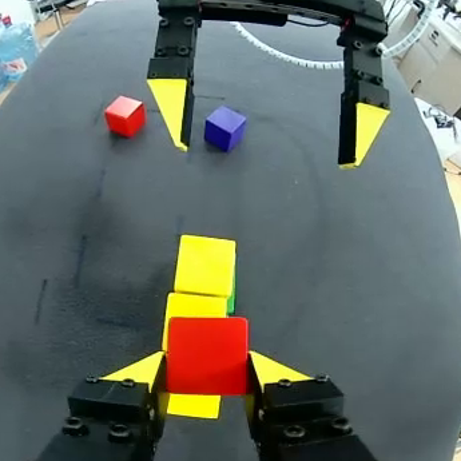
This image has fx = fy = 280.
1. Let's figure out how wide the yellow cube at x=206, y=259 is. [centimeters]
about 3.0 cm
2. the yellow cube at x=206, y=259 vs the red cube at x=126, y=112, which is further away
the red cube
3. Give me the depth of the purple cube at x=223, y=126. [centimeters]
about 25.4 cm
